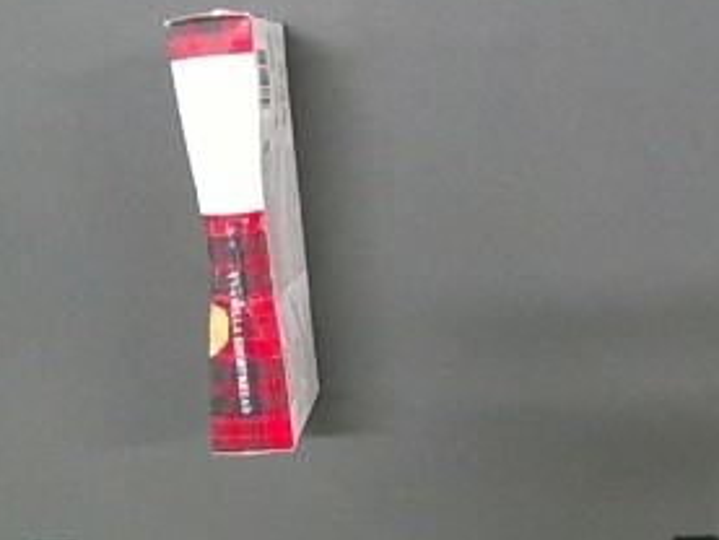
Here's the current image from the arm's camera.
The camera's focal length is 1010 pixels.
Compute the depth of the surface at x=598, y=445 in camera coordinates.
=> 22.2 inches.
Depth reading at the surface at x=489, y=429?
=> 22.3 inches.
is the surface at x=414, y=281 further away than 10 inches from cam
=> Yep.
